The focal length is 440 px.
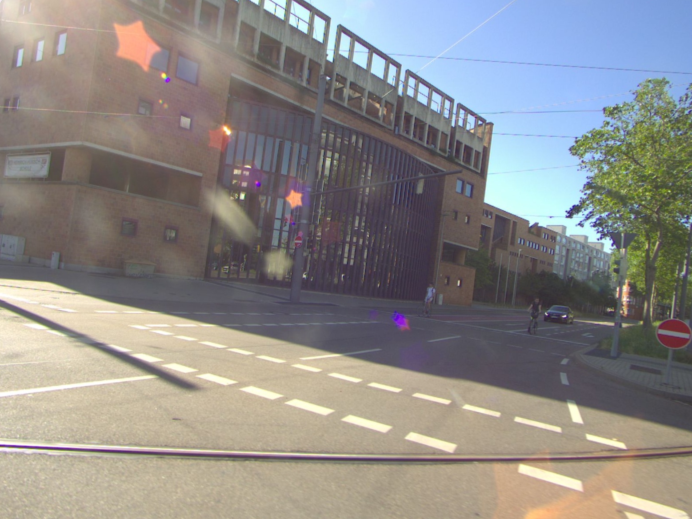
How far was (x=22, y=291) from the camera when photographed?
13.7 m

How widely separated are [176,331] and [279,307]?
419 inches

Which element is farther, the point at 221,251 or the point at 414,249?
the point at 414,249

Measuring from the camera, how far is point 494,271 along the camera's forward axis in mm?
77951

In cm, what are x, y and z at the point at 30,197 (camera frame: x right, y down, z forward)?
(-1826, -346, 2473)

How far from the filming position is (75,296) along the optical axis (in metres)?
14.2

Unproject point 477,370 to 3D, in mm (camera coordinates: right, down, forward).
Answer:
(2720, 2225, 9186)

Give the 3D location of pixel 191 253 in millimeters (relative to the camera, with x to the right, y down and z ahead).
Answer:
(-9553, -355, 26773)

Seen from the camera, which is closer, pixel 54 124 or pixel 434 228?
pixel 54 124

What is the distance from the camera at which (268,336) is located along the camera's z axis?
10401mm

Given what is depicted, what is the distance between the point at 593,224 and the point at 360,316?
2671 centimetres

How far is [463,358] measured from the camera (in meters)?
10.5

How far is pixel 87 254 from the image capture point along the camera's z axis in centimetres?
2289

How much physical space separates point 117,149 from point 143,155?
4.55ft

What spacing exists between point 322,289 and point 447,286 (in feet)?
62.2

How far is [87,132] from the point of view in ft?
74.1

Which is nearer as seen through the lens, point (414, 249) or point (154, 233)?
point (154, 233)

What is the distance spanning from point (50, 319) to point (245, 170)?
69.1 feet

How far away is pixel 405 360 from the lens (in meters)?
9.40

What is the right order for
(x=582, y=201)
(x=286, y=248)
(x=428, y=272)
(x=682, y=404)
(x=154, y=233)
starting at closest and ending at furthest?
1. (x=682, y=404)
2. (x=154, y=233)
3. (x=286, y=248)
4. (x=582, y=201)
5. (x=428, y=272)

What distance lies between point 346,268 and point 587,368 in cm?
2189

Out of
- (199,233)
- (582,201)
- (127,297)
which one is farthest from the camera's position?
(582,201)

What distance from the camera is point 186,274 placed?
26.6 meters
